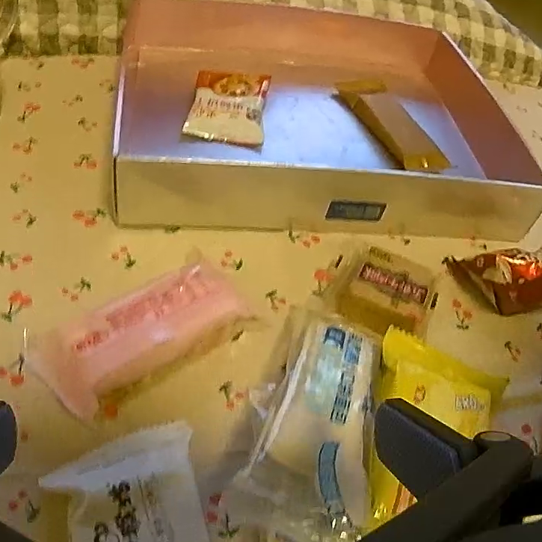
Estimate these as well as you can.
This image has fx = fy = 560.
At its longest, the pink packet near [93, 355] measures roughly 9 cm.
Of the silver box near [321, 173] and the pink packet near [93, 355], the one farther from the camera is the silver box.
